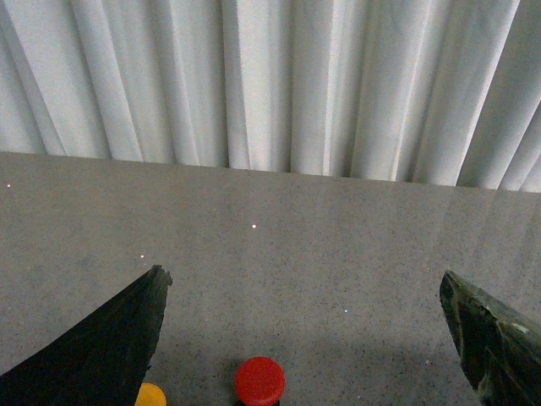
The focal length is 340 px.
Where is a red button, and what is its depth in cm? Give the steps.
Pixel: (259, 381)
Edge pixels: (234, 381), (285, 381)
Apparent size = 285 − 234 = 51 px
Real size ≈ 3.6 cm
Distance from the camera = focal length × real size / apparent size = 340 × 3.6 / 51 = 24.0 cm
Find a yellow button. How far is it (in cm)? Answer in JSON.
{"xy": [150, 394], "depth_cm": 23.3}
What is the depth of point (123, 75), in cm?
65.5
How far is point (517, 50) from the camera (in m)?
0.531
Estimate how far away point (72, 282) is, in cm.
42.7
